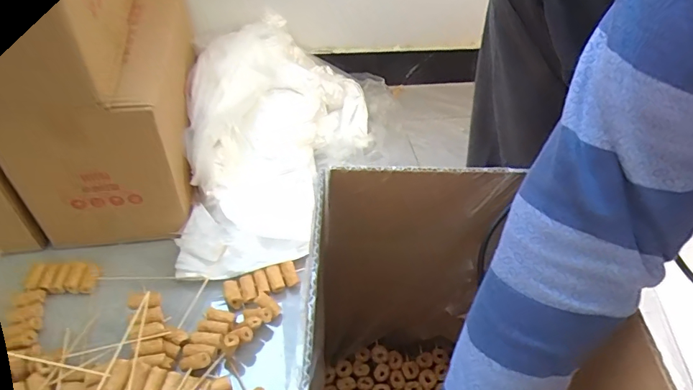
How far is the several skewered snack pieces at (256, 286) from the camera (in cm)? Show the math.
Endpoints: (223, 297), (297, 272)
True span ≈ 10.6 cm
Span in the image = √((297 − 223)² + (297 − 272)²) = 78 px
Focal length ≈ 470 px
Distance from the camera = focal length × true span / span in the image = 470 × 10.6 / 78 = 63.9 cm
